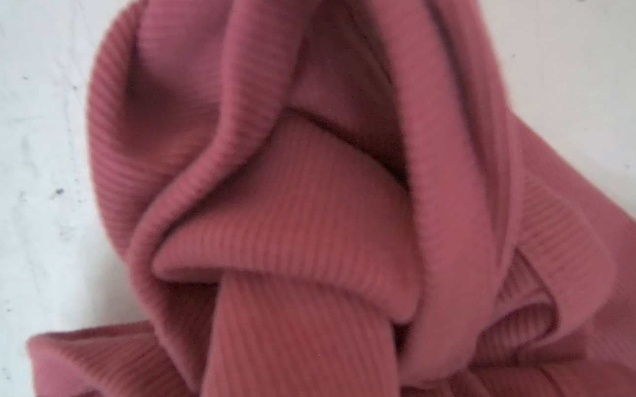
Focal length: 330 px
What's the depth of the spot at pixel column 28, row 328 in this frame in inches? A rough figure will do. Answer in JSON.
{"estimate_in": 4}
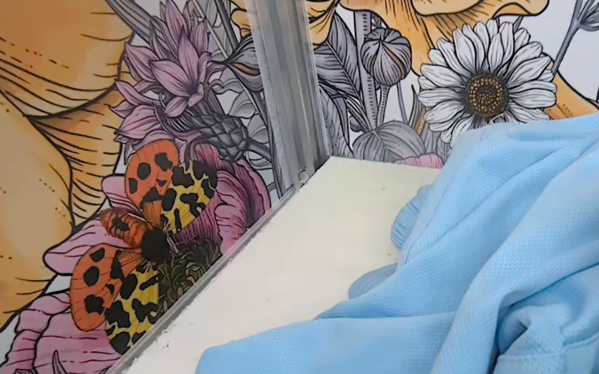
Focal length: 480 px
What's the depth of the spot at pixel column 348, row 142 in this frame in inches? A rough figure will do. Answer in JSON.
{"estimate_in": 21}
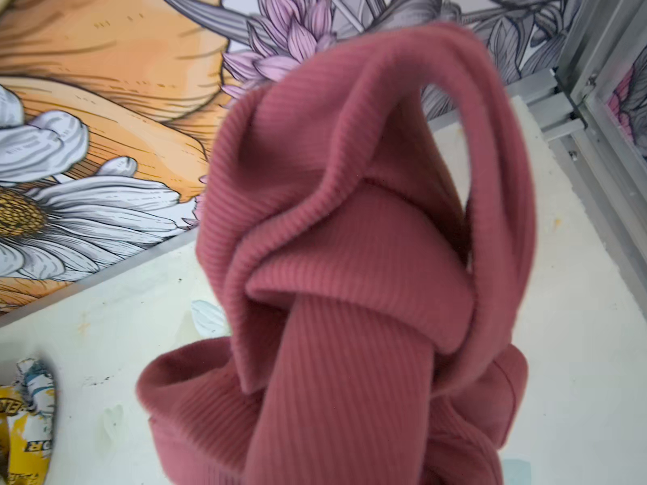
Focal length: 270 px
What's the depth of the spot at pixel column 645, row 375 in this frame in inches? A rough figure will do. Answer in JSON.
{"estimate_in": 6}
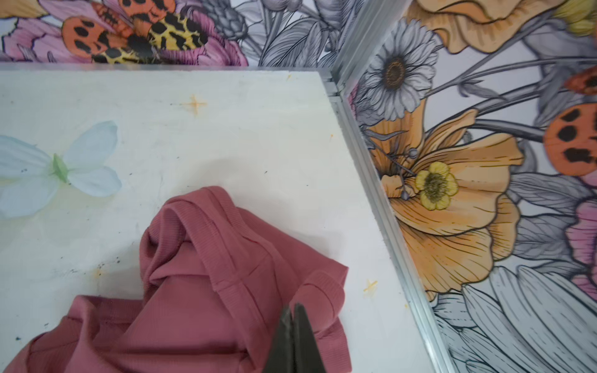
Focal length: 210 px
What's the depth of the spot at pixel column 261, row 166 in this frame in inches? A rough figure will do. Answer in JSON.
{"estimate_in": 11}
